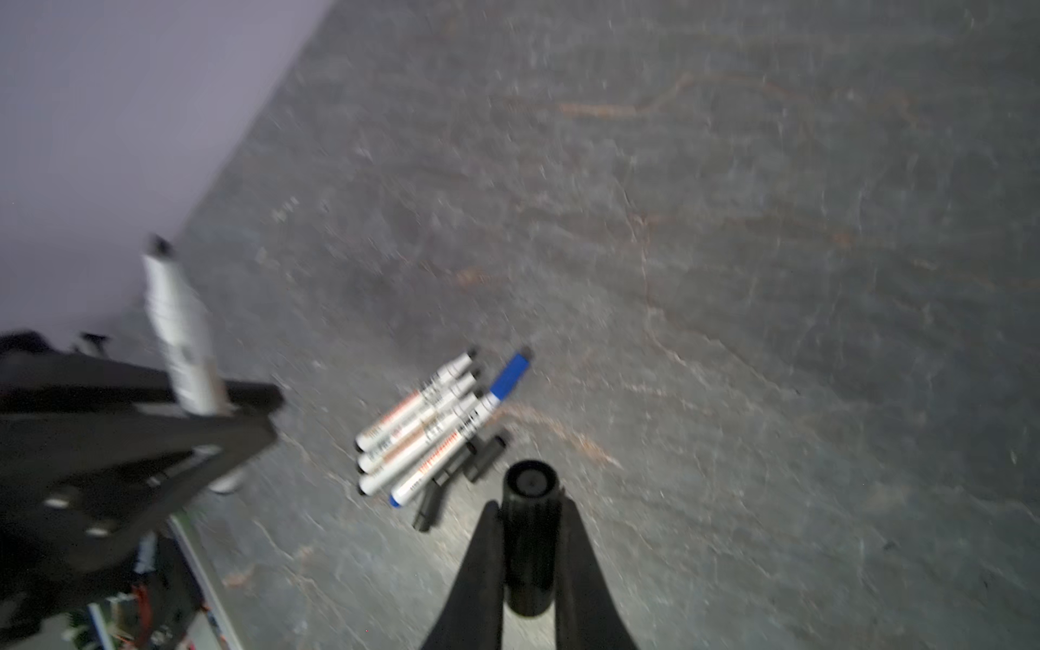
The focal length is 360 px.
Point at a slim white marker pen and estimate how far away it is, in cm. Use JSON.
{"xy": [442, 377], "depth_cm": 29.2}
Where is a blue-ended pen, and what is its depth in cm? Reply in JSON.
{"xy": [413, 483], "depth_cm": 27.8}
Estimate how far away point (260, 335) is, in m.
0.39
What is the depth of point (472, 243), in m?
0.33
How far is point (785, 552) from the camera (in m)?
0.21
